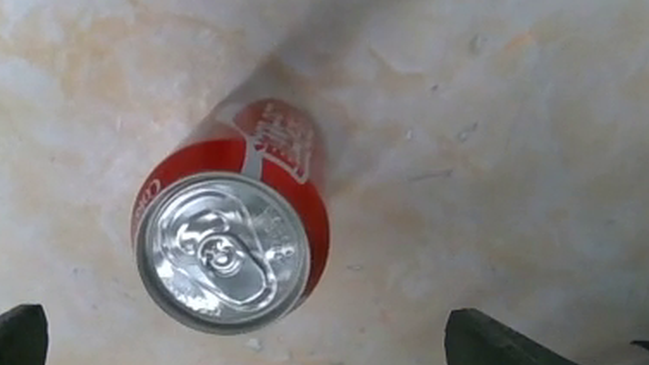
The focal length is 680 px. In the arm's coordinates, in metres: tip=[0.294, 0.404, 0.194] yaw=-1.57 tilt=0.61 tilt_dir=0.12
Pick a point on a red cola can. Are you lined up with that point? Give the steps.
Red cola can: pixel (231, 217)
Going straight down, the gripper lands at: (263, 234)
Error right in the image ~ -0.009 m
Error up in the image ~ 0.005 m
Image right, in the arm's axes = (cos(yaw), sin(yaw)) = (cos(-1.57), sin(-1.57)) = (0.001, -1.000)
Image up, in the arm's axes = (-sin(yaw), cos(yaw)) = (1.000, 0.001)
Move = error right * image right + error up * image up = -0.009 * (0.001, -1.000) + 0.005 * (1.000, 0.001) = (0.005, 0.009) m
New position = tip + move = (0.294, 0.404) + (0.005, 0.009) = (0.299, 0.413) m
Distance to move = sqrt(0.005**2 + 0.009**2) = 0.010 m
Lined up (within 0.02 m)? 0.010 < 0.02, so yes
